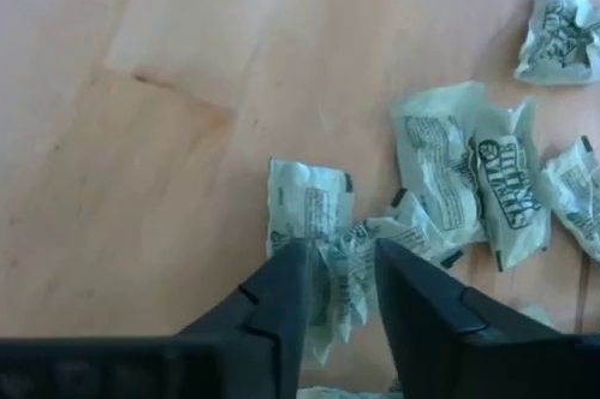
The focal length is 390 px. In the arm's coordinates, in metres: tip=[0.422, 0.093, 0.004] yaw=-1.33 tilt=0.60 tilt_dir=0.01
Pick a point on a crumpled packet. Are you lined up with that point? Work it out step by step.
Crumpled packet: at (344, 273)
Spot straight below the gripper: (344, 261)
Error right in the picture ≈ 0.000 m
Error up in the picture ≈ -0.004 m
Picture right, in the arm's axes = (cos(yaw), sin(yaw)) = (cos(-1.33), sin(-1.33)) = (0.238, -0.971)
Picture up, in the arm's axes = (-sin(yaw), cos(yaw)) = (0.971, 0.238)
Move = error right × picture right + error up × picture up = 0.000 × (0.238, -0.971) + (-0.004) × (0.971, 0.238) = (-0.004, -0.001) m
Goal = tip + move = (0.422, 0.093) + (-0.004, -0.001) = (0.418, 0.092) m
Distance to move = √((-0.004)² + (-0.001)²) = 0.004 m
Lined up (within 0.02 m)? 0.004 < 0.02, so yes
